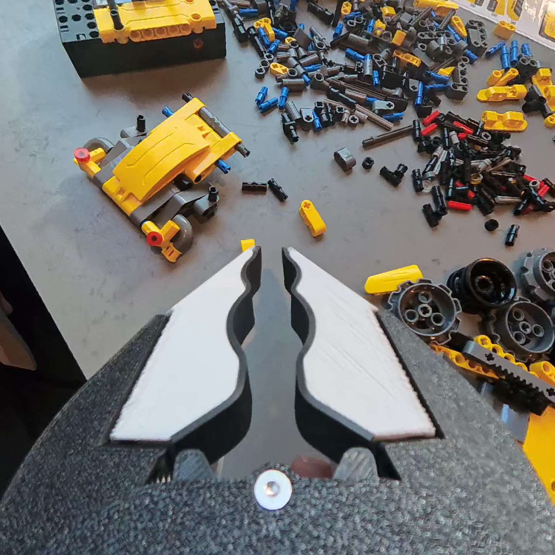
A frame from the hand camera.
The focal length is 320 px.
The yellow connector at <312, 218> — depth?
A) 20.2 centimetres
B) 9.8 centimetres
Answer:
A
Q: distance between the yellow connector at <312, 218> and point <492, 110>?
A) 18.8 centimetres
B) 5.4 centimetres
C) 8.2 centimetres
D) 12.4 centimetres
Answer:
A
closer one? point <377, 1> / point <149, 60>
A) point <377, 1>
B) point <149, 60>
Answer:
B
Is point <63, 380> in excess of 20 centimetres from the lens?
A) No
B) Yes
Answer:
B
How far do you reckon point <254, 70> is from point <63, 380>?
A) 47.3 centimetres
B) 29.8 centimetres
C) 75.3 centimetres
Answer:
B
the depth at point <492, 110>?
A) 12.7 centimetres
B) 26.1 centimetres
Answer:
B
Check which of point <254, 70> and point <204, 452> is farther from the camera.
A) point <254, 70>
B) point <204, 452>
Answer:
A
At what distance from the camera does point <203, 133> appear?
A) 37.7 centimetres
B) 9.6 centimetres
C) 19.1 centimetres
D) 4.9 centimetres
Answer:
C
